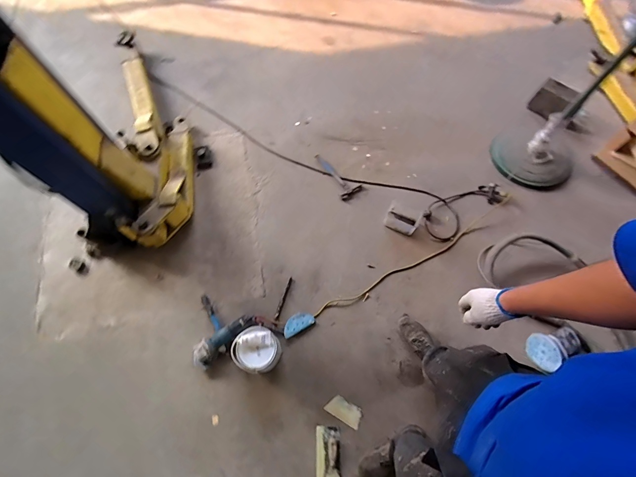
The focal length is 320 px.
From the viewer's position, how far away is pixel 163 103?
6.195ft

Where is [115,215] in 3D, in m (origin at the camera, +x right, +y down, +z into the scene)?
(-0.798, -0.090, 1.260)

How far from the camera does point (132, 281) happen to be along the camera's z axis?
4.708 feet

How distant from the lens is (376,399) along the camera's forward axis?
124.5cm

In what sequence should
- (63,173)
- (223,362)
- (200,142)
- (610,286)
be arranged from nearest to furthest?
(610,286) → (63,173) → (223,362) → (200,142)

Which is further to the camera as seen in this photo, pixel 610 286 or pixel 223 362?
pixel 223 362

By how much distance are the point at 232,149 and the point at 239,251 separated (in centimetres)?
58.6

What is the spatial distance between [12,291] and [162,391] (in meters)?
0.821

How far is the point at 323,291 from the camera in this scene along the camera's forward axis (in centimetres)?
137.4

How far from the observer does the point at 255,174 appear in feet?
5.292

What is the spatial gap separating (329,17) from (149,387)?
7.593 feet

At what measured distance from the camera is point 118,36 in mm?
1925

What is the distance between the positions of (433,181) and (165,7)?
2239mm

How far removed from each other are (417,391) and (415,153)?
1076 millimetres

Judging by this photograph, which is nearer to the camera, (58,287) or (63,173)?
(63,173)

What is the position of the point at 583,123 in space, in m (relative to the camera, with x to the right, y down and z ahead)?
(1.458, -0.631, 1.760)

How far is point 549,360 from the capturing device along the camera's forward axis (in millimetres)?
1206

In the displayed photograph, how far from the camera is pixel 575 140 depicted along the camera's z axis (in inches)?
66.67

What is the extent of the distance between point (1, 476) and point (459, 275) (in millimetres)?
1911

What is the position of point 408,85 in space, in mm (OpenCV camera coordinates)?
(509, -859, 1799)

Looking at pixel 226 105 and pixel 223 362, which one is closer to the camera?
pixel 223 362

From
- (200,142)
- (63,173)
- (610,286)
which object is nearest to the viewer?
(610,286)

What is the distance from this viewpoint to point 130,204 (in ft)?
4.287
